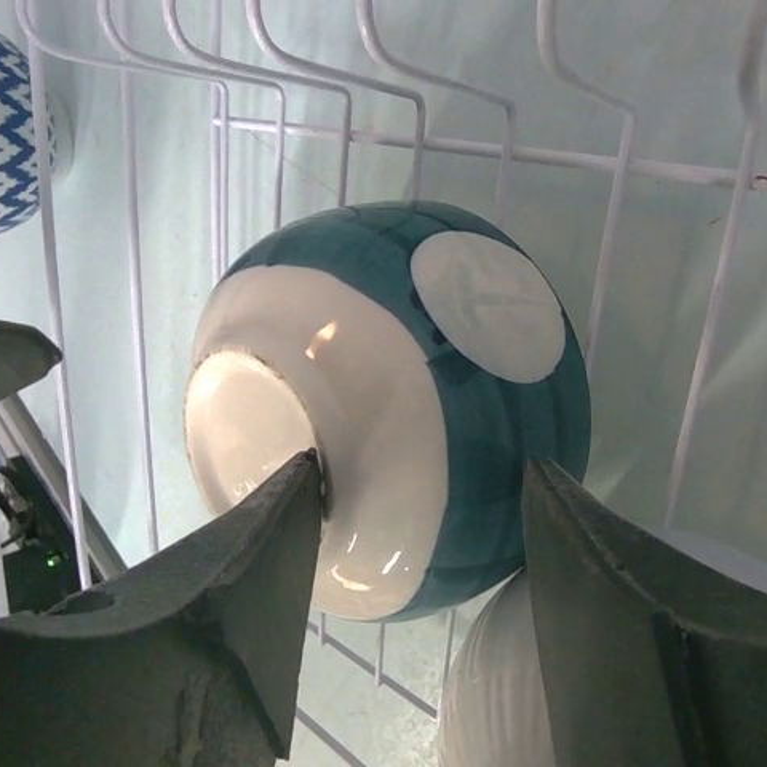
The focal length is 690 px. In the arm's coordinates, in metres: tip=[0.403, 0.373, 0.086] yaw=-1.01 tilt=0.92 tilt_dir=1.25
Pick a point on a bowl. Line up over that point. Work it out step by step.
Bowl: pixel (389, 350)
Spot straight below the gripper: (423, 461)
Gap right in the image ≈ -0.006 m
Gap up in the image ≈ 0.025 m
Image right, in the arm's axes = (cos(yaw), sin(yaw)) = (cos(-1.01), sin(-1.01)) = (0.532, -0.847)
Image up, in the arm's axes = (-sin(yaw), cos(yaw)) = (0.847, 0.532)
Move = gap right × image right + gap up × image up = -0.006 × (0.532, -0.847) + 0.025 × (0.847, 0.532) = (0.018, 0.018) m
New position = tip + move = (0.403, 0.373) + (0.018, 0.018) = (0.421, 0.391) m
Length of the move = √(0.018² + 0.018²) = 0.025 m
Already lined up (within 0.02 m)? 0.025 ≥ 0.02, so no
